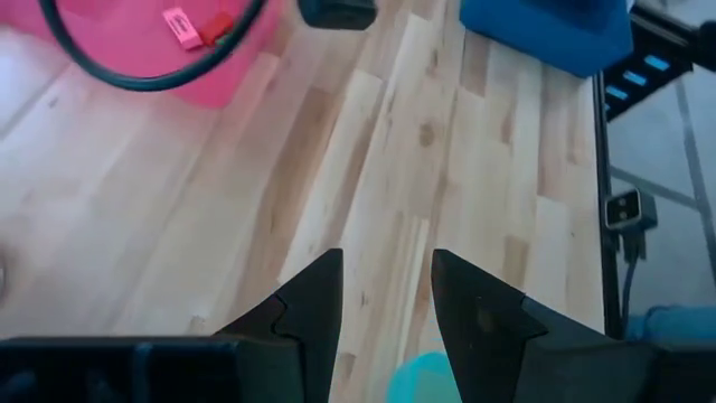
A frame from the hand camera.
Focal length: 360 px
Tell me the distance from the viewpoint to the point at <520, 165>. Measure in m. Format: JSON -> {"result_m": 0.466}
Determine whether the point at <189, 143> is positioned farther from the camera than the point at <302, 368>. Format: JSON -> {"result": true}
What distance separates the point at <580, 261> from the camera? Measure in m. Format: JSON -> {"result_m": 0.433}
I'd like the distance from the camera to the point at <79, 329>. Measure in m. Format: JSON -> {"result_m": 0.279}
From where this photo was taken, how far away is the point at <379, 71>? Measure in m. Format: JSON -> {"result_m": 0.464}
Distance between the point at <379, 71> and the point at <580, 261> please
Measure in m. Format: JSON -> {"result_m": 0.340}
